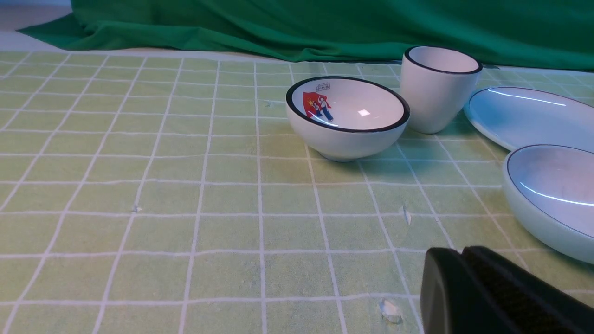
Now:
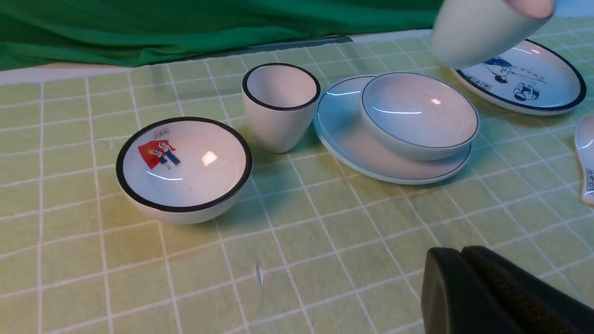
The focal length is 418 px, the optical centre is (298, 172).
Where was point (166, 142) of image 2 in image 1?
[324, 98]
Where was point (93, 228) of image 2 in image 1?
[252, 152]
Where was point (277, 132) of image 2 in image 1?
[432, 101]
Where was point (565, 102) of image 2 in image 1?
out of view
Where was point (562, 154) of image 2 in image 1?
out of view
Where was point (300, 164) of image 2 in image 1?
[448, 144]
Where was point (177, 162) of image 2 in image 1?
[330, 119]
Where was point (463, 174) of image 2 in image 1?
out of view
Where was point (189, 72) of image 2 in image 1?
[341, 70]
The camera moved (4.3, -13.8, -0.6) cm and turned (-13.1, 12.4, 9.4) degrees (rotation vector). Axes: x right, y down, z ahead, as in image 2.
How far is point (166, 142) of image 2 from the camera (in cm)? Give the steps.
In image 1: (324, 98)
Lens distortion: small
Corrected for the turn = (324, 98) rotated by (13.1, -12.4, -9.4) degrees = (210, -4)
Disparity in y = -4 − 142 = -146 px
Pixels from centre = -4 − 172 = -176 px
Depth = (focal length × move down − pixels from centre × move ahead) ÷ disparity = (418 × (-13.8) − (-176) × (-0.6)) ÷ (-146) = (-5768.4 − 105.6) ÷ (-146) = -5874 ÷ (-146) = 40.2 cm
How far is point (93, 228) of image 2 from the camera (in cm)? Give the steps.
In image 1: (252, 152)
Lens distortion: small
Corrected for the turn = (252, 152) rotated by (13.1, -12.4, -9.4) degrees = (142, 66)
Disparity in y = 66 − 228 = -162 px
Pixels from centre = 66 − 172 = -106 px
Depth = (focal length × move down − pixels from centre × move ahead) ÷ disparity = (418 × (-13.8) − (-106) × (-0.6)) ÷ (-162) = (-5768.4 − 63.6) ÷ (-162) = -5832 ÷ (-162) = 36.0 cm
